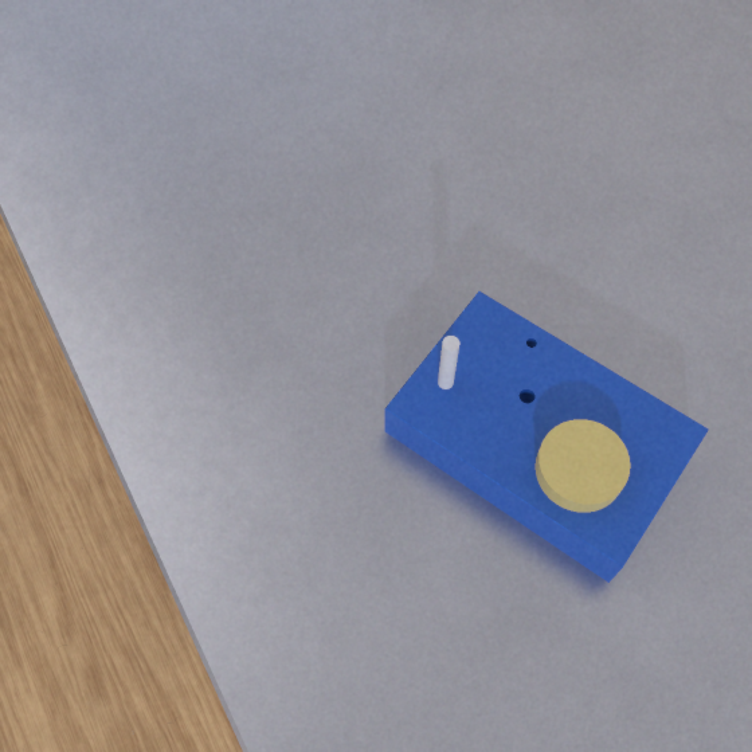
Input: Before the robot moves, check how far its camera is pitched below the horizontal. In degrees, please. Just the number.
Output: 64
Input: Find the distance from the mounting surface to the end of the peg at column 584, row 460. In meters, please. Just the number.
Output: 0.010
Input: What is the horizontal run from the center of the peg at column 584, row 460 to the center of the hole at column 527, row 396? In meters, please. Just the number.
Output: 0.039
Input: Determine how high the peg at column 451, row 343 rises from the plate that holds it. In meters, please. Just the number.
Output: 0.035
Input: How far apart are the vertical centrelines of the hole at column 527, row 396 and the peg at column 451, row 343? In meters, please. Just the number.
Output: 0.035
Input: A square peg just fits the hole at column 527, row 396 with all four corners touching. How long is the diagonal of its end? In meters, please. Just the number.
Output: 0.007
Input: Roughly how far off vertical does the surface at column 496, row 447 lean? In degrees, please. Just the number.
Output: 90
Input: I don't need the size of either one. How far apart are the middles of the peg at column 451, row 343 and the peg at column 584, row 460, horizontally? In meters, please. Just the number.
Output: 0.067
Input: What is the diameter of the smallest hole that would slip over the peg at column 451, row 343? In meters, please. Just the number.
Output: 0.007
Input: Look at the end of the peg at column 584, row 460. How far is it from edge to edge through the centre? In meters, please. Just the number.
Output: 0.036
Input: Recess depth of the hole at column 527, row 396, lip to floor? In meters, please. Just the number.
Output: 0.011
